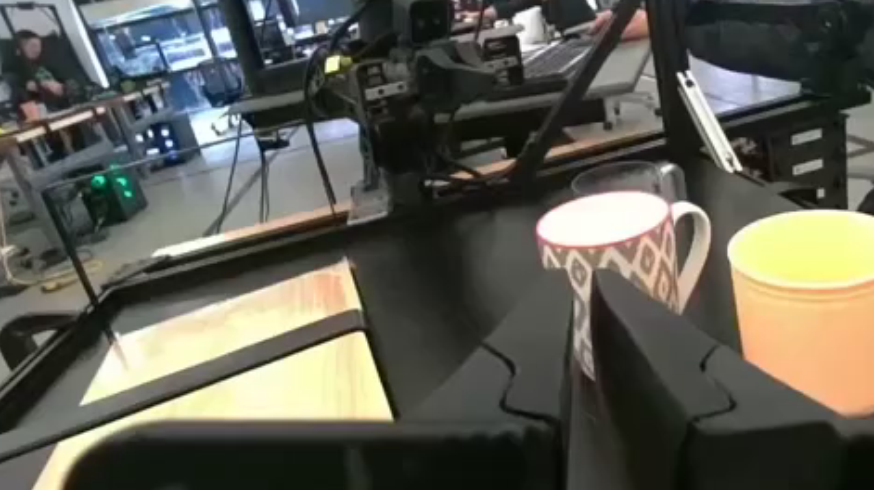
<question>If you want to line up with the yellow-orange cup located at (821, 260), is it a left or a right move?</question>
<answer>right</answer>
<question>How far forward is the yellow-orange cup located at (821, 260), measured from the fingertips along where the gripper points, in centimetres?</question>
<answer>22cm</answer>
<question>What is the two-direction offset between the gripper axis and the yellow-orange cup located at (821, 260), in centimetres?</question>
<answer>right: 16cm; down: 10cm</answer>
